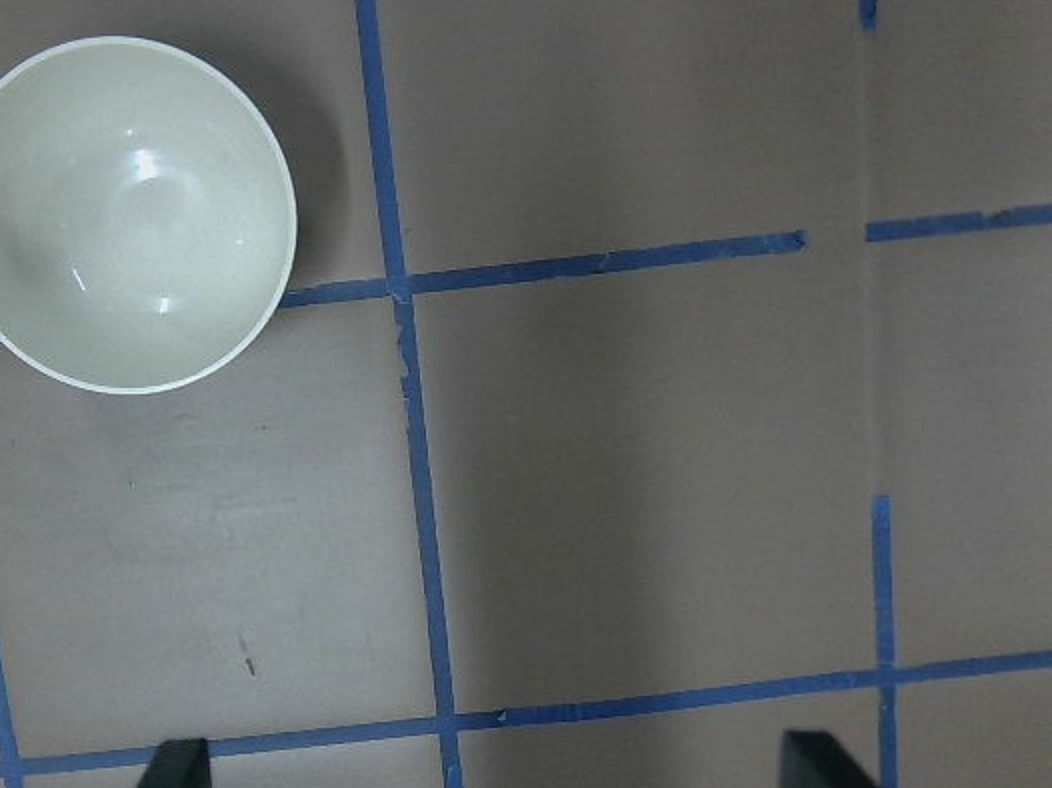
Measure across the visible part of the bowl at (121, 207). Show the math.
Physical size ≈ 16.0 cm
Opposite edges: (120, 37), (120, 393)
Size in pixels = 393 - 37 = 356 px
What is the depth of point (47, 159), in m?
0.444
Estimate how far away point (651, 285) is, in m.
0.470
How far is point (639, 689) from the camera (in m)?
0.504
